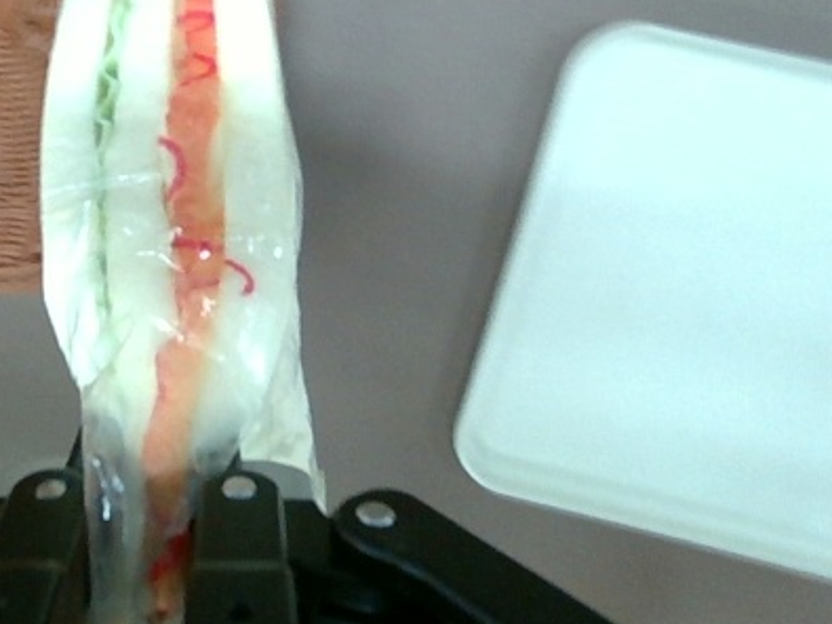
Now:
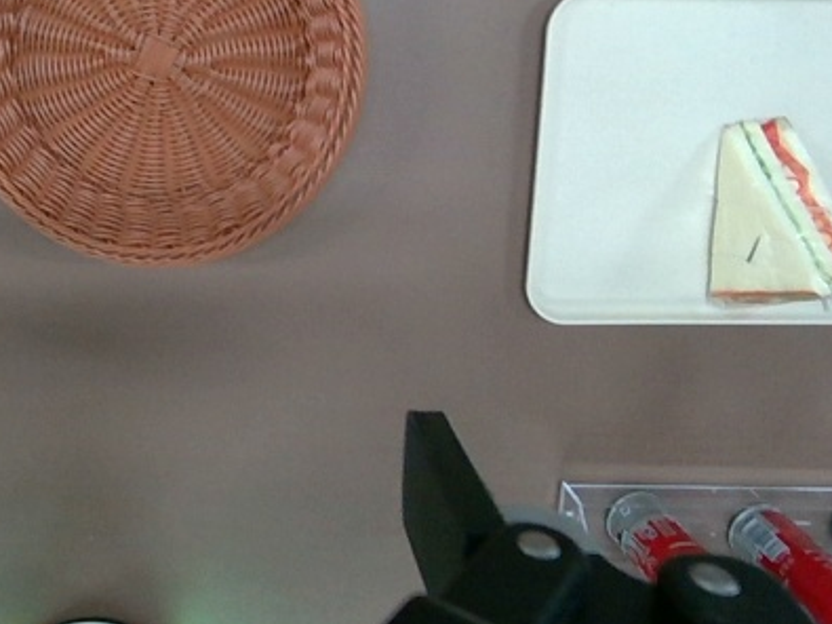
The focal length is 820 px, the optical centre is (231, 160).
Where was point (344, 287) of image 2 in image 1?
hidden
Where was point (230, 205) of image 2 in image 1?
hidden
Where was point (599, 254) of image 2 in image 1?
[573, 404]
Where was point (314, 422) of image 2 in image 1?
hidden
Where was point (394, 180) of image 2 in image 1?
[303, 236]
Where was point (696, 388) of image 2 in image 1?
[672, 617]
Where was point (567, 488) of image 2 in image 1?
out of view
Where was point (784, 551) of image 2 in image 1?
out of view
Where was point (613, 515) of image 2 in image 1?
out of view
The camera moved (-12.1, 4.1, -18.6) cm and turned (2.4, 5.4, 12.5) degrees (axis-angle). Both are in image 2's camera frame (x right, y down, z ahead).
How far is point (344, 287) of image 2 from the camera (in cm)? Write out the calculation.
In image 1: hidden, so can't triangulate
Depth by eye ≈ 65.8 cm
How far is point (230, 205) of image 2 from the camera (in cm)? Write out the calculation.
In image 1: hidden, so can't triangulate
Depth by eye ≈ 61.2 cm
